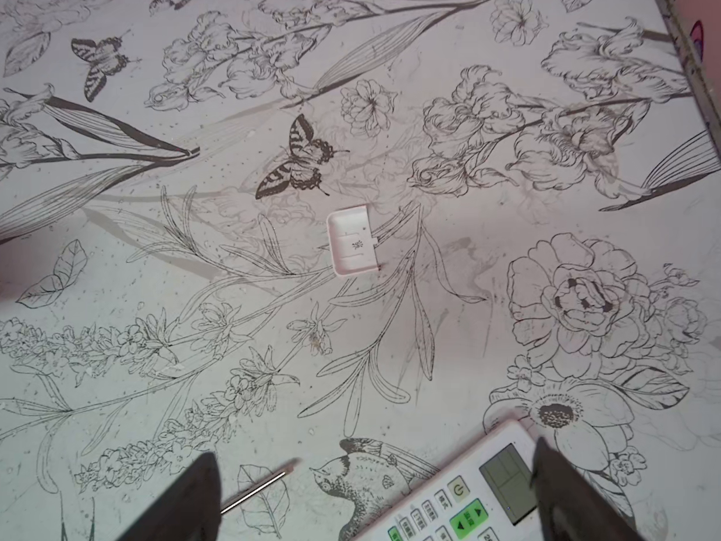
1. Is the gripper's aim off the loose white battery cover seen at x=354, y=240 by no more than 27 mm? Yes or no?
No
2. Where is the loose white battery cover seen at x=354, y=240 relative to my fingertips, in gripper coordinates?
14 mm left; 52 mm down; 234 mm forward
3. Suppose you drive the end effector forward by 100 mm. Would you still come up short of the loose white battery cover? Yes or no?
Yes
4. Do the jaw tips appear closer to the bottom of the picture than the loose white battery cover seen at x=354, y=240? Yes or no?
Yes
